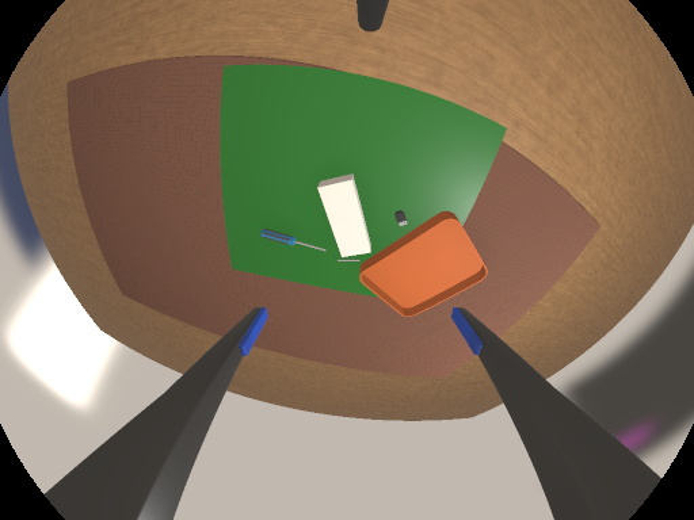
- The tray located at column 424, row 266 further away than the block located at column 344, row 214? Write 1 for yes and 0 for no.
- 1
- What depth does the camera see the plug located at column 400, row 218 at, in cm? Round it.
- Roughly 40 centimetres from the viewpoint.
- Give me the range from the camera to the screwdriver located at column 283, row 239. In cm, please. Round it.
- About 44 centimetres.
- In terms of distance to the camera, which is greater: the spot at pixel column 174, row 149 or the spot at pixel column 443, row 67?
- That would be the spot at pixel column 443, row 67.
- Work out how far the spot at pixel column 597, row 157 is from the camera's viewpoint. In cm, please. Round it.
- 73 centimetres, roughly.
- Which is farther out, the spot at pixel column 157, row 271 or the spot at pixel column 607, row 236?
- Farther: the spot at pixel column 607, row 236
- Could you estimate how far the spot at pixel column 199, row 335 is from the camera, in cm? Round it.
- Around 217 centimetres.
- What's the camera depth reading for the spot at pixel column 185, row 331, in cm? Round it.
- Depth: 217 centimetres.
